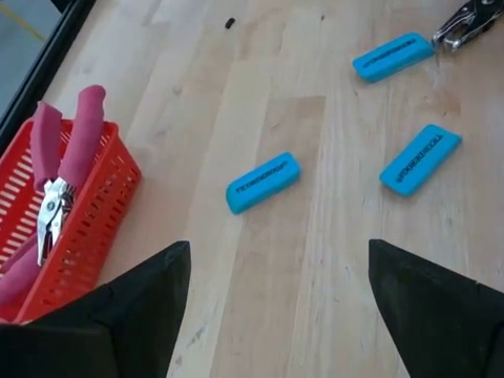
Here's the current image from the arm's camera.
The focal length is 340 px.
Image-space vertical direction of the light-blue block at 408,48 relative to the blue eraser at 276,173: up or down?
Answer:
Up
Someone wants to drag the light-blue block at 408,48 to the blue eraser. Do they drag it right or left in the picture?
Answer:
Left
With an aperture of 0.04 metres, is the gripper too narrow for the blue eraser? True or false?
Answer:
False
